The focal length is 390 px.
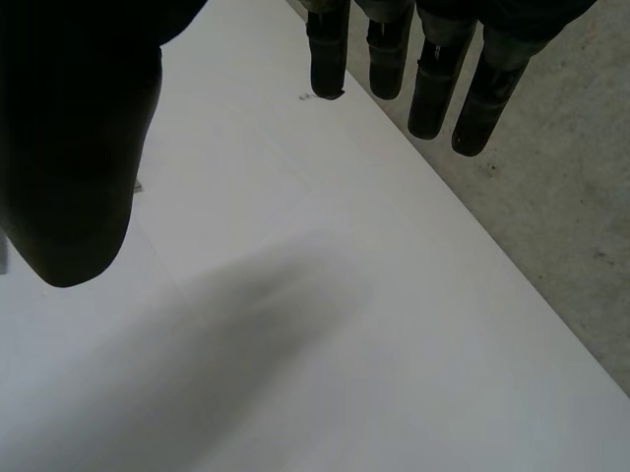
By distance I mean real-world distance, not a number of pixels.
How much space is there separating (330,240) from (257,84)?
265mm

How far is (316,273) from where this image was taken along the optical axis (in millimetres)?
392

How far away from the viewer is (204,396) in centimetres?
26.8

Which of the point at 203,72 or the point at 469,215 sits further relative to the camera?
the point at 469,215

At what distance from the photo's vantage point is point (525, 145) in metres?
0.598

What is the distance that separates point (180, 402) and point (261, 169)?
0.265 meters

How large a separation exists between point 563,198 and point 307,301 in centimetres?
45.8

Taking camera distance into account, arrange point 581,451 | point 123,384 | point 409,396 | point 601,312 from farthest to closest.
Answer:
1. point 601,312
2. point 581,451
3. point 409,396
4. point 123,384

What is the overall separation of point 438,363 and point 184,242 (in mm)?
284

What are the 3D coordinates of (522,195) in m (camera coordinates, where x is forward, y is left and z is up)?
(0.618, -0.338, 0.060)

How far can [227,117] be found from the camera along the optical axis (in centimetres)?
46.6

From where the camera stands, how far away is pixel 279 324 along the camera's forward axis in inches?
13.13

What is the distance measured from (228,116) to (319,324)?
0.894ft

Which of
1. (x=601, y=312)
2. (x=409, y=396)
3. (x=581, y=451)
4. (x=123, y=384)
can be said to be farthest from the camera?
(x=601, y=312)

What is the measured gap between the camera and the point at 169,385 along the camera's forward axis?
0.852 ft

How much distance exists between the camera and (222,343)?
0.298 meters

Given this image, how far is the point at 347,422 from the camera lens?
0.308 m

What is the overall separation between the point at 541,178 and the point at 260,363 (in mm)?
526

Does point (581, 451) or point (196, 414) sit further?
point (581, 451)

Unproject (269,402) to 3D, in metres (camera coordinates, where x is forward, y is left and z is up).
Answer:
(0.288, 0.031, -0.127)

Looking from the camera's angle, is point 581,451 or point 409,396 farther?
point 581,451

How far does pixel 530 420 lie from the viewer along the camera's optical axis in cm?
43.4

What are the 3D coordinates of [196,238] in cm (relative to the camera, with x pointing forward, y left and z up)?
(34.1, 10.1, -0.5)
